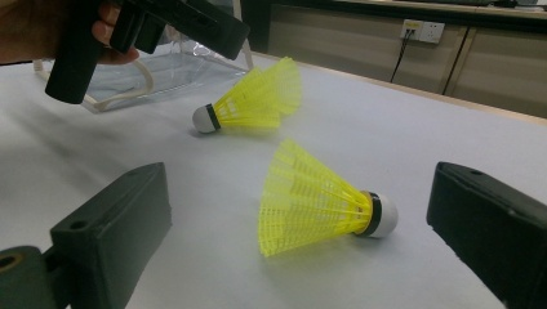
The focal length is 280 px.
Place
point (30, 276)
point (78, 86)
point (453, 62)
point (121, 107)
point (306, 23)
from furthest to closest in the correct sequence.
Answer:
1. point (306, 23)
2. point (453, 62)
3. point (121, 107)
4. point (78, 86)
5. point (30, 276)

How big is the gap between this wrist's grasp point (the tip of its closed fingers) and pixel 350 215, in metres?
0.06

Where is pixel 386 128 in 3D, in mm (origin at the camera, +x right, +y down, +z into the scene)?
(125, -30, 307)

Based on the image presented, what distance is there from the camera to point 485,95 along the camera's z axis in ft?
4.15

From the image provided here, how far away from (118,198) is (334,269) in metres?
0.13

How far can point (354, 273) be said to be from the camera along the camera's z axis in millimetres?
152

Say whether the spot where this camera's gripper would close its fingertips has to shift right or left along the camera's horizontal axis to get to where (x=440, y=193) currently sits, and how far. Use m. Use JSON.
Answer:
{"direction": "right", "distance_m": 0.041}

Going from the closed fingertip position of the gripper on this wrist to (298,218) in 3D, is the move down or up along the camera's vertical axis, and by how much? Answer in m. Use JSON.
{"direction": "down", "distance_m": 0.022}

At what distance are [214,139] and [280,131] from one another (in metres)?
0.07

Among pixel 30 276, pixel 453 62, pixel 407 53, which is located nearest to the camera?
pixel 30 276

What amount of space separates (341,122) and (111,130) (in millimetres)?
239

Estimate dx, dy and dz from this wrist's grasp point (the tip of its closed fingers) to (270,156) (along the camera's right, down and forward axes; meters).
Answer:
(-0.011, -0.007, 0.136)

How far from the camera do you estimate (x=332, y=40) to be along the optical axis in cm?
157.9

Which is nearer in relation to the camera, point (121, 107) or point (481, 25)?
point (121, 107)

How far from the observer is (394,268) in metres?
0.16

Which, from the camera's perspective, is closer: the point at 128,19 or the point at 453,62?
the point at 128,19

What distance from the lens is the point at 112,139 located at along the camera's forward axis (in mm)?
262

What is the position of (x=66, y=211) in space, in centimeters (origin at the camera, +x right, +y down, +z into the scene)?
(-13.5, 3.7, 18.2)

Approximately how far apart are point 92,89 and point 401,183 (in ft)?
1.25

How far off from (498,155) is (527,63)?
4.145 ft

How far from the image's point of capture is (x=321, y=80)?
439 millimetres

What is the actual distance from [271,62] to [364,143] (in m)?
0.31

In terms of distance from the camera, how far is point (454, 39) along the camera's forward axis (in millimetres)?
1245

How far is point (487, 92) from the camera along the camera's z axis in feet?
4.12

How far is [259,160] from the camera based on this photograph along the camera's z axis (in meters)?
0.24

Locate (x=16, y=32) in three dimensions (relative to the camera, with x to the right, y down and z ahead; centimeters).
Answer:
(-17.4, -8.3, 18.9)
